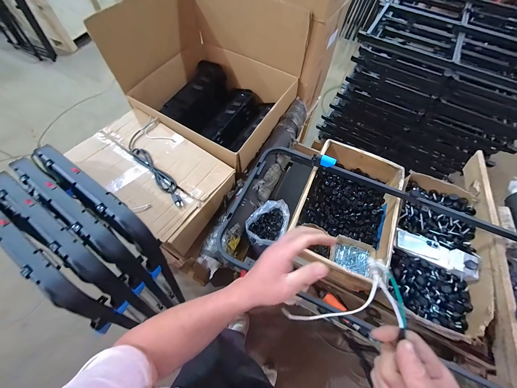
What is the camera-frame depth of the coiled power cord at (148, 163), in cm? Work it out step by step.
Opposite edges: (150, 120), (180, 207)
True size across the view ~ 33.6 cm
Size in the image = sqrt((180 - 150)**2 + (207 - 120)**2) = 92 px
Focal length ~ 220 px
Depth = focal length * true size / size in the image = 220 * 33.6 / 92 = 80.3 cm
